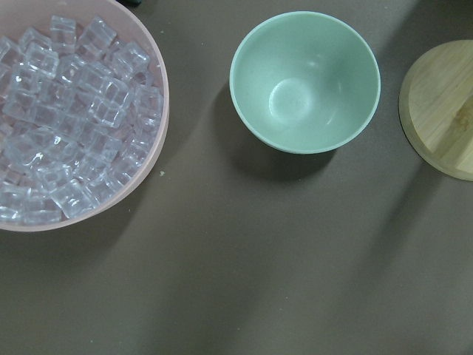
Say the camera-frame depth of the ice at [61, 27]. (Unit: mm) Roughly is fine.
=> 307 mm
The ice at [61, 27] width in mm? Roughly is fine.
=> 21 mm
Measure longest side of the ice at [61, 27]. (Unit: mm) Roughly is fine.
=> 30 mm
